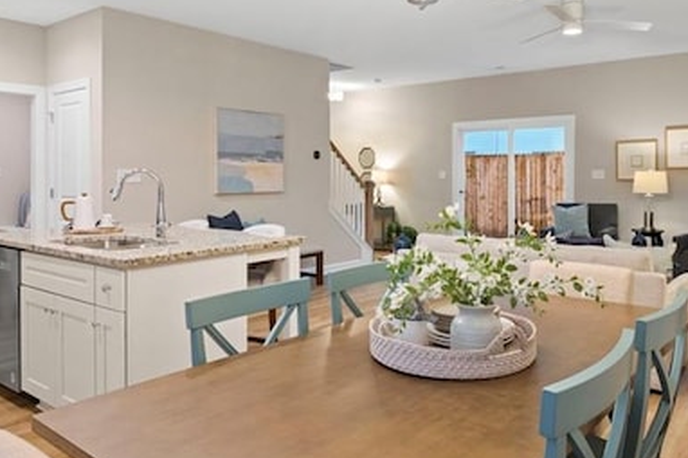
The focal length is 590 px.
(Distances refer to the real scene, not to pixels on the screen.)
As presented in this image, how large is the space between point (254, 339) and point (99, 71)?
271 centimetres

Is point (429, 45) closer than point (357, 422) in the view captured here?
No

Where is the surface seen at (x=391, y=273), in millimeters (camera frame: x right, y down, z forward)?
(138, 120, 1673)

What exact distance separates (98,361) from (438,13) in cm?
398

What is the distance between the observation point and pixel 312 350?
1734mm

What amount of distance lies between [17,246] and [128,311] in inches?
40.6

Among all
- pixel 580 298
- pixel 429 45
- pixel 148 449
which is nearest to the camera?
pixel 148 449

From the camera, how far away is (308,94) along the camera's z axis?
7.05 metres

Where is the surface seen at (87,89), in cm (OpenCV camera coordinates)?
(-227, -126, 540)

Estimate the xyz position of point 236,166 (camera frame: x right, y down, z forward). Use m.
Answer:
(-1.11, -0.67, 6.33)

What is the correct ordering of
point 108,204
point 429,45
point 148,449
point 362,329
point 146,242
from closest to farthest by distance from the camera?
point 148,449
point 362,329
point 146,242
point 108,204
point 429,45

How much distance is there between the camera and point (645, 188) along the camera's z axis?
21.8ft

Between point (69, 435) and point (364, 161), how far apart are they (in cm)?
872

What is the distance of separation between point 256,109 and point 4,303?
3529 millimetres

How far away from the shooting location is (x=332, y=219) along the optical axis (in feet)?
24.6

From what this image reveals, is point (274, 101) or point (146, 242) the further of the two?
point (274, 101)

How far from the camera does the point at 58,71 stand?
5.79 m

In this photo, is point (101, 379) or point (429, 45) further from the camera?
point (429, 45)

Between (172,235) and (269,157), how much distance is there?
3156mm

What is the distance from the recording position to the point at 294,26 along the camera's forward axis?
5708 mm

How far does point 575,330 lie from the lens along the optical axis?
74.4 inches

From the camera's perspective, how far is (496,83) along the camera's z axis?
8486 mm

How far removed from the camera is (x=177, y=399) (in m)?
1.40
